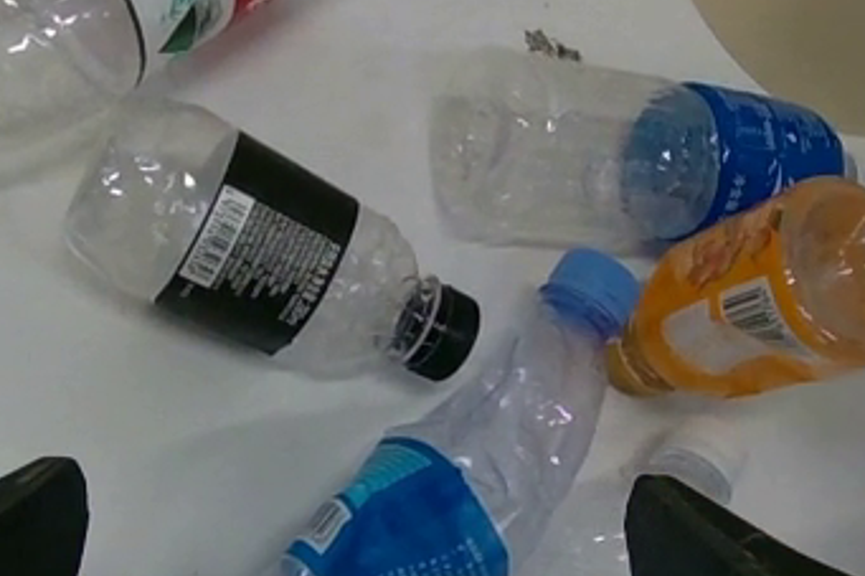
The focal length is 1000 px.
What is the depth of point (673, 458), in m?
0.368
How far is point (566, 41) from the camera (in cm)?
44.5
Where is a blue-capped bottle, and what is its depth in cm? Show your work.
Pixel: (556, 150)
Endpoints: (628, 253), (654, 80)
Span in pixels = sqrt((654 - 628)^2 + (253 - 80)^2) = 175 px
Physical span: about 7.7 cm
Depth = focal length * physical span / span in pixels = 1000 * 7.7 / 175 = 44.0 cm
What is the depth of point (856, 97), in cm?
48.3
